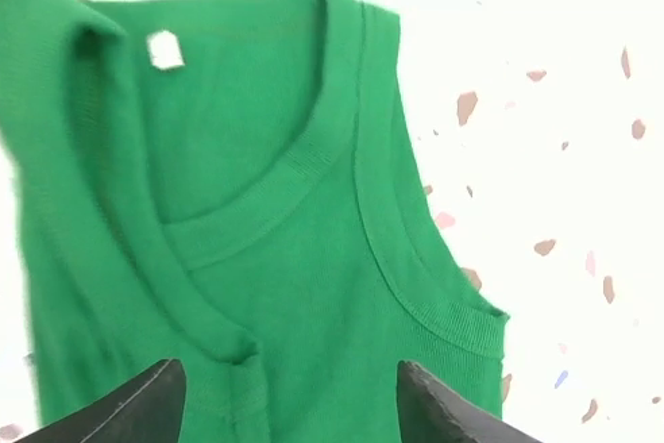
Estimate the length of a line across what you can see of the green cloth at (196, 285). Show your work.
Physical size ≈ 21.2 cm
Edge pixels: (31, 317), (442, 239)
Size in pixels = √((442 − 31)² + (317 − 239)²) = 418 px
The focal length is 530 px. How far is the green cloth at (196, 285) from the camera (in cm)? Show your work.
Distance = focal length × physical size ÷ size in pixels = 530 × 21.2 ÷ 418 = 26.9 cm
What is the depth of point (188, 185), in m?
0.249
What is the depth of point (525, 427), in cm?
32.4
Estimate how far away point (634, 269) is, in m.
0.356
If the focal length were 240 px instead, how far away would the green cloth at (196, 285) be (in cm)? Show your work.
Distance = focal length × physical size ÷ size in pixels = 240 × 21.2 ÷ 418 = 12.2 cm
